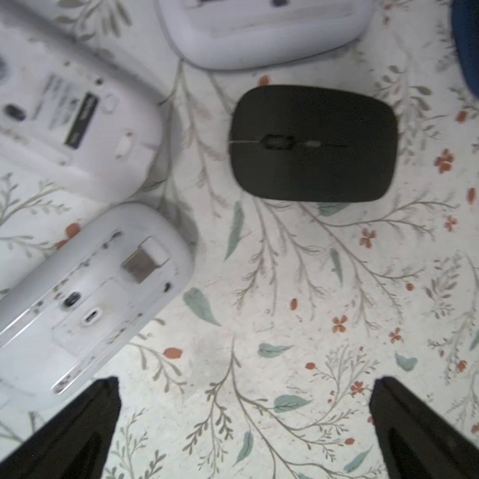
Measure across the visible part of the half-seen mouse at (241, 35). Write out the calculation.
Real span ≈ 10.1 cm
Edge pixels: (167, 35), (360, 35)
Span in pixels = 360 - 167 = 193 px
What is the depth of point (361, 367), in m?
0.210
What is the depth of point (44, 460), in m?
0.063
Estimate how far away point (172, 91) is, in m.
0.144
